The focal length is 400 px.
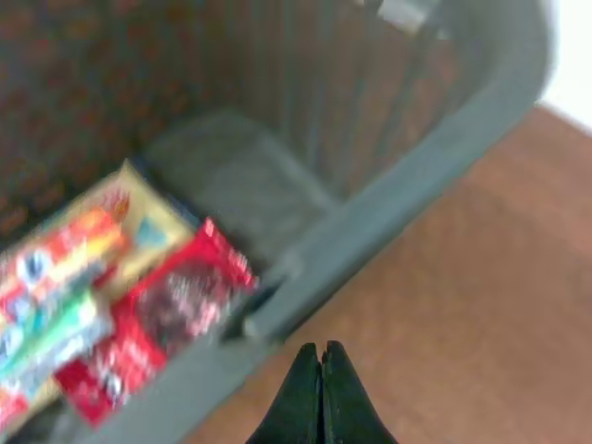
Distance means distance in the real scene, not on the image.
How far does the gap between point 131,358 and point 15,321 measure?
0.085 m

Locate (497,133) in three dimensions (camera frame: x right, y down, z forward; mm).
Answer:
(70, -31, 133)

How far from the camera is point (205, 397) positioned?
4.46 inches

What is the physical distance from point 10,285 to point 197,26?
10.12 inches

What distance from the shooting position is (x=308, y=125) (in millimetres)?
370

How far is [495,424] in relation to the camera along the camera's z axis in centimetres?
34.1

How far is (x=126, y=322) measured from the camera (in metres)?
0.329

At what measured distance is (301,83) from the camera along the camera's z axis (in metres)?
0.342

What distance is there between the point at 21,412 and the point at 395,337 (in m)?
0.305

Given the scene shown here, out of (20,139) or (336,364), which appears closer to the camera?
(336,364)

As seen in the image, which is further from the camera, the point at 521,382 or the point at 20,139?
the point at 521,382

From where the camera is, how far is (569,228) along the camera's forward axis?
0.413m

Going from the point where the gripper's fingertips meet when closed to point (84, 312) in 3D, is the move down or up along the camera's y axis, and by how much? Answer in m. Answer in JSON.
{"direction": "down", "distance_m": 0.033}

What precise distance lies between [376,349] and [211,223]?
7.60 inches

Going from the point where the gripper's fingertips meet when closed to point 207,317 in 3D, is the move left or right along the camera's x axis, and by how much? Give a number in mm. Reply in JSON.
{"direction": "left", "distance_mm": 77}

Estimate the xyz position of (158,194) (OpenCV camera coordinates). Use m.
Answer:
(-0.135, -0.028, 0.406)

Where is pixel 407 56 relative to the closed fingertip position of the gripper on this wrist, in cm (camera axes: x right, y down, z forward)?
(6.2, -13.4, 14.2)

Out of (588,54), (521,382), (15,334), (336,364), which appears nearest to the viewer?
(336,364)

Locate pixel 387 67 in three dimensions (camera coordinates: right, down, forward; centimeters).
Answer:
(6.0, -10.1, 25.6)

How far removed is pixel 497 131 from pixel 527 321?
0.317m

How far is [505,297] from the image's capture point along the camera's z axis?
15.22 inches

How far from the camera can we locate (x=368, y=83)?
0.282 m

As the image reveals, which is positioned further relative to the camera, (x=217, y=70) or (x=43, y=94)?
(x=217, y=70)

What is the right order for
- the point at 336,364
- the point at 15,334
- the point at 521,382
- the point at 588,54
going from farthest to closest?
the point at 588,54, the point at 521,382, the point at 15,334, the point at 336,364

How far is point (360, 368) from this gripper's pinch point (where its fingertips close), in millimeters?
295

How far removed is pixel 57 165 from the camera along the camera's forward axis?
1.174 ft

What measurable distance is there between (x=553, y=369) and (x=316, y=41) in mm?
360
